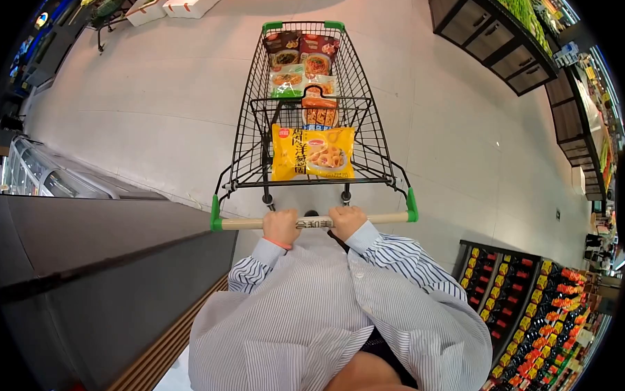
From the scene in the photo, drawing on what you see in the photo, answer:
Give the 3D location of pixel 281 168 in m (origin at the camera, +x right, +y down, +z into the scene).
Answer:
(-0.096, -0.085, 0.663)

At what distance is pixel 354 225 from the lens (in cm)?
46.4

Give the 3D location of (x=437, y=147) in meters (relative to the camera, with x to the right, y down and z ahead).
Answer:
(0.985, -0.380, 1.441)

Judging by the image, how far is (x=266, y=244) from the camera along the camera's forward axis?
0.439m

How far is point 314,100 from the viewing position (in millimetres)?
949

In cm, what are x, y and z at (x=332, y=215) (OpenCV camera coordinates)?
(4.7, 4.5, 49.0)

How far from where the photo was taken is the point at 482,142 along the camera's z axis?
1.357m

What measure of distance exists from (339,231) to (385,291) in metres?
0.240

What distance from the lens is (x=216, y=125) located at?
126.0cm

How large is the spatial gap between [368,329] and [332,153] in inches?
21.71

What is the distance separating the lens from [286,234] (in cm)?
45.7

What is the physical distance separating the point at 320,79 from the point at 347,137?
50.2 cm

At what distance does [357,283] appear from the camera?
0.869ft

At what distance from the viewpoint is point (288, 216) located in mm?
459

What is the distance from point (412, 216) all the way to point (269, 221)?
35.3cm

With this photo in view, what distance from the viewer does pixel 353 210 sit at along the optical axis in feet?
1.569
